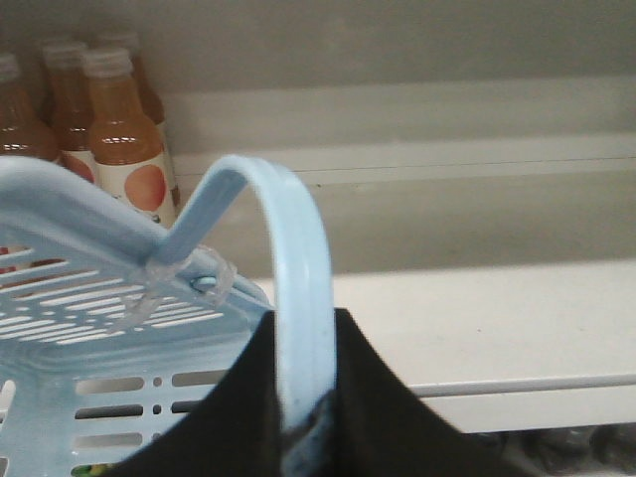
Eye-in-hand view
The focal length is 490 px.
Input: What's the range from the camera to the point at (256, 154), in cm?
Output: It's roughly 63.5 cm from the lens.
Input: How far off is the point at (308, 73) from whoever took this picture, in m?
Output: Estimated at 0.587 m.
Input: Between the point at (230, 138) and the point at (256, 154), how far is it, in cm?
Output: Best guess: 3.9 cm.
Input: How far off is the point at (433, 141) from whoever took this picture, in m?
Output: About 0.628 m from the camera.
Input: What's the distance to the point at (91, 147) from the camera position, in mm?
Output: Close to 470 mm.
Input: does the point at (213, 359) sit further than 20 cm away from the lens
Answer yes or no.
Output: Yes.
